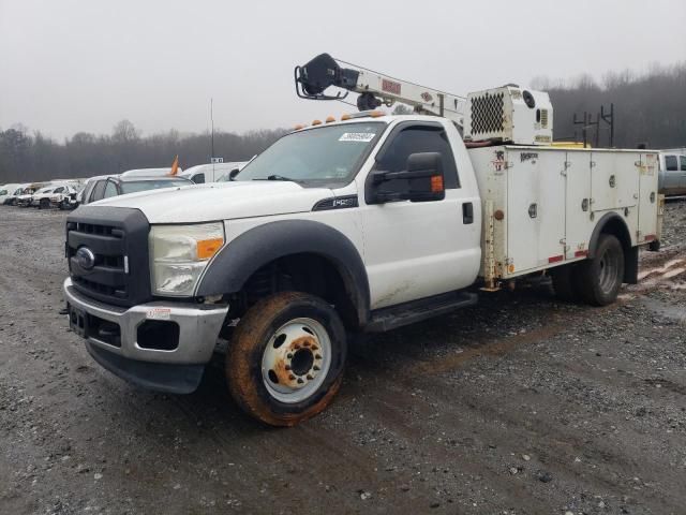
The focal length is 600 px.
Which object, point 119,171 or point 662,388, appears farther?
point 119,171

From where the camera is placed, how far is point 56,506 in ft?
10.2

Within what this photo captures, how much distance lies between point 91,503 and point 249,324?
50.7 inches

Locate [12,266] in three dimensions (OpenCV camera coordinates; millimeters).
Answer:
(-6683, 184, 12156)

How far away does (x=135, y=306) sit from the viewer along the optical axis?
3576 millimetres

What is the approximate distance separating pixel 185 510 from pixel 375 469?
1042mm

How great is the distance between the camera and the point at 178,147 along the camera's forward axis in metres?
51.2

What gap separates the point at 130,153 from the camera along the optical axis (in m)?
65.5

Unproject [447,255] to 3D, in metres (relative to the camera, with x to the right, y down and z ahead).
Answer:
(0.87, -0.01, 4.99)

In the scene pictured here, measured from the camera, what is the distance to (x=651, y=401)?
4250mm

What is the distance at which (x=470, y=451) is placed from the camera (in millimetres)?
3572

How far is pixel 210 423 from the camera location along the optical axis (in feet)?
13.3

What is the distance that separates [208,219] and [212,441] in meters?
1.41

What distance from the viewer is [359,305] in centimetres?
432

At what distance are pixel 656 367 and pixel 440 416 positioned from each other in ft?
7.02

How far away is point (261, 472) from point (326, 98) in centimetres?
482

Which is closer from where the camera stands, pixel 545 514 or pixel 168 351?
pixel 545 514

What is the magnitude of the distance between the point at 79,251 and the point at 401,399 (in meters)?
2.46

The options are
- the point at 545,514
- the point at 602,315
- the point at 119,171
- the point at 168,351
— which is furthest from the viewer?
the point at 119,171

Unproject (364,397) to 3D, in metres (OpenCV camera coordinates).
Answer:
(0.16, 1.03, 4.45)

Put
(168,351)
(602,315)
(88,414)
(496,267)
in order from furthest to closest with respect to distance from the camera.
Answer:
1. (602,315)
2. (496,267)
3. (88,414)
4. (168,351)

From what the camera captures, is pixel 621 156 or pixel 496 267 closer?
pixel 496 267

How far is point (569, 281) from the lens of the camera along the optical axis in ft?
22.8
